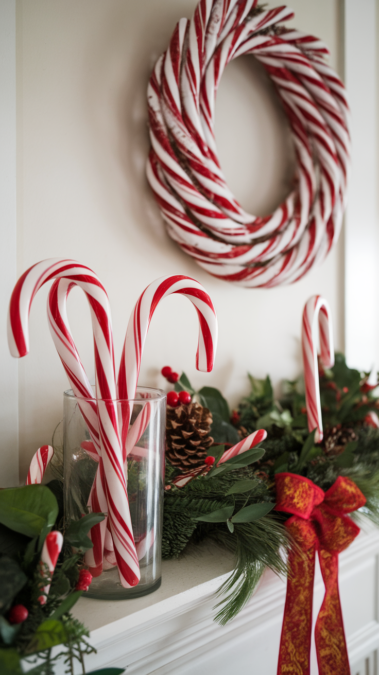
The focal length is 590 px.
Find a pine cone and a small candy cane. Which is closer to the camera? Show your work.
Pine cone: pixel (188, 435), depth ~ 54.3 cm
Small candy cane: pixel (103, 393), depth ~ 42.9 cm
Compare the depths: 42.9 < 54.3
Closer to the camera: small candy cane
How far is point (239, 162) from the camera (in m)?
0.719
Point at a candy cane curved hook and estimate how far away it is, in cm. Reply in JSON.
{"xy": [309, 356], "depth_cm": 63.7}
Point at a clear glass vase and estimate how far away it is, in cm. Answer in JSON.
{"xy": [136, 484], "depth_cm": 43.9}
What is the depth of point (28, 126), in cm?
53.6
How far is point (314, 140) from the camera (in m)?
0.746
